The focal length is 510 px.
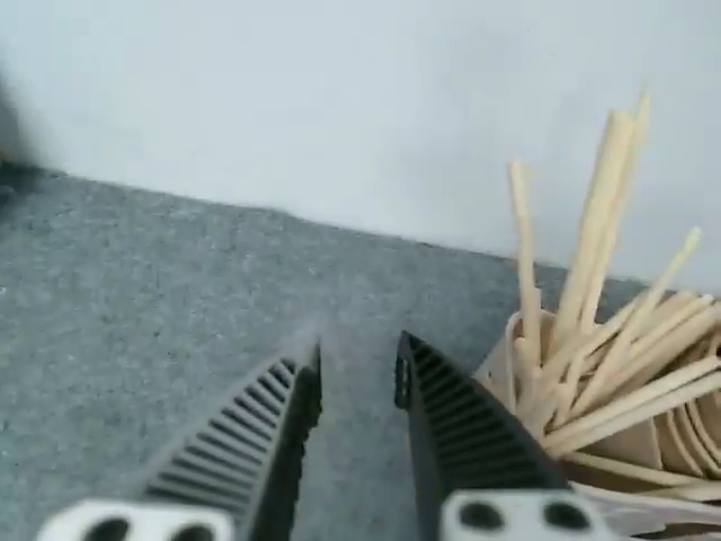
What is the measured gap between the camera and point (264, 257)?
1.379ft

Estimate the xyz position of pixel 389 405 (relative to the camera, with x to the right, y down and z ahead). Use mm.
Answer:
(22, 95, 365)

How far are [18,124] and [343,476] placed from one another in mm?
371

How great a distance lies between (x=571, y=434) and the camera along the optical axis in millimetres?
233

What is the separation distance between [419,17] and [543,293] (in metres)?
0.251

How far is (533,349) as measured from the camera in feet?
0.712

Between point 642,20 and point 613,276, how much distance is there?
0.236m

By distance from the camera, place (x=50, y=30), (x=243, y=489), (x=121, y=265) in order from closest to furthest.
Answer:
(x=243, y=489)
(x=50, y=30)
(x=121, y=265)

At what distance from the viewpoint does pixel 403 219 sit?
0.434 m

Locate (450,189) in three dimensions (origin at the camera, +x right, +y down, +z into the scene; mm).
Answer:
(72, -66, 402)

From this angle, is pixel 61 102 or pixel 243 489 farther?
pixel 61 102

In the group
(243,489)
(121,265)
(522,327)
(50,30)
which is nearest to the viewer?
(243,489)

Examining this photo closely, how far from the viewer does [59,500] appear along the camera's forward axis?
30.4 centimetres

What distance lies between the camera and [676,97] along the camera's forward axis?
1.041 ft

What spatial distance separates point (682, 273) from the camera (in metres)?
0.441

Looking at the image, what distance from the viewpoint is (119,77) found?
36.0cm

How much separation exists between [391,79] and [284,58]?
0.233 ft

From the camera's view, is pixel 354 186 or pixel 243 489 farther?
pixel 354 186

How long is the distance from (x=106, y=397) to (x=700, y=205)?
446 mm

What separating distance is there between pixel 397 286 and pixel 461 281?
0.057 metres

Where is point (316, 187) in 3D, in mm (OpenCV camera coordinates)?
(-35, -71, 420)

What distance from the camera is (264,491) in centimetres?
8.2

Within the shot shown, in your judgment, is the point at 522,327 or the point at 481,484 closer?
the point at 481,484
